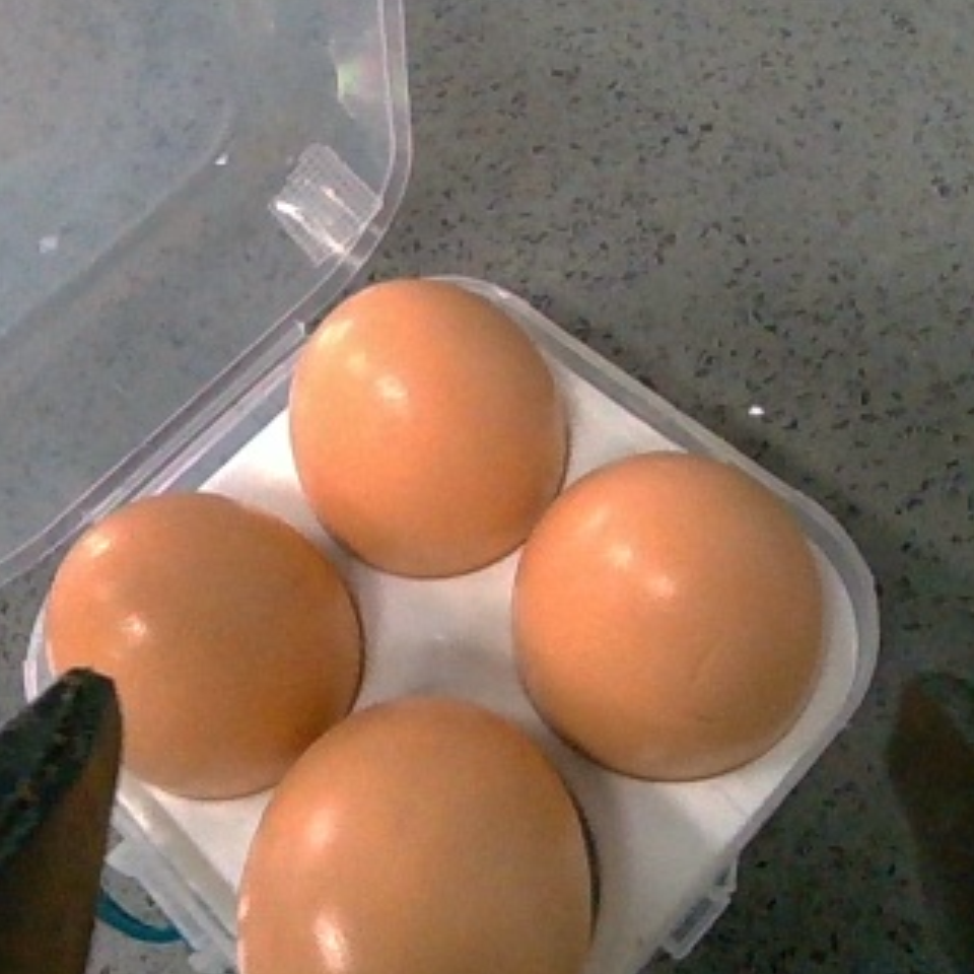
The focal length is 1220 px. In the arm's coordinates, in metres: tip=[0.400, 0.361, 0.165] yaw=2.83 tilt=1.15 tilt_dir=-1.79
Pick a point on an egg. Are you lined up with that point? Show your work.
Egg: at (415, 926)
Where the gripper would land if it went straight down: (525, 845)
Error right in the picture ≈ -0.012 m
Error up in the picture ≈ -0.009 m
Picture right, in the arm's axes = (cos(yaw), sin(yaw)) = (cos(2.83), sin(2.83)) = (-0.952, 0.307)
Picture up, in the arm's axes = (-sin(yaw), cos(yaw)) = (-0.307, -0.952)
Move = error right × picture right + error up × picture up = -0.012 × (-0.952, 0.307) + (-0.009) × (-0.307, -0.952) = (0.014, 0.005) m
Target = tip + move = (0.400, 0.361) + (0.014, 0.005) = (0.414, 0.366) m
Length of the move = √(0.014² + 0.005²) = 0.015 m
Lined up (within 0.02 m)? 0.015 < 0.02, so yes
